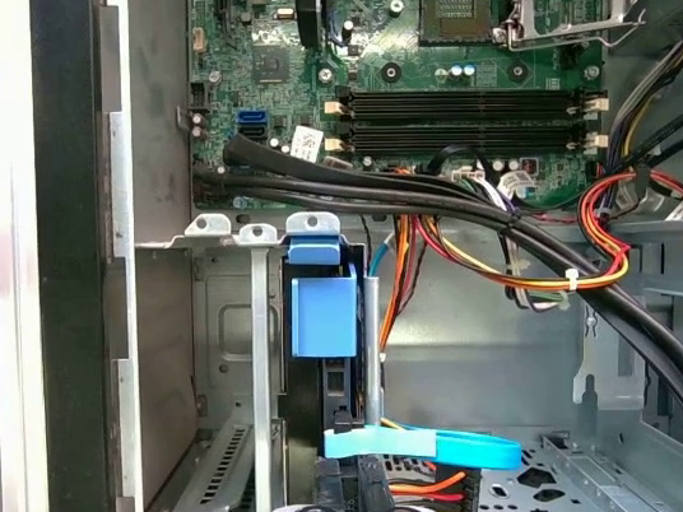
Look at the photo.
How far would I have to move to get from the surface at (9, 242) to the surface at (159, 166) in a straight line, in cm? 14.8 centimetres
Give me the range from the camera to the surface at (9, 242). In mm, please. 318 millimetres
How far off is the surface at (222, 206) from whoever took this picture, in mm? 298 millimetres
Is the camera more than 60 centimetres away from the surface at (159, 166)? no
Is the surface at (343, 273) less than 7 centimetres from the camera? no
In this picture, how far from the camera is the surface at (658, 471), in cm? 25.8 centimetres
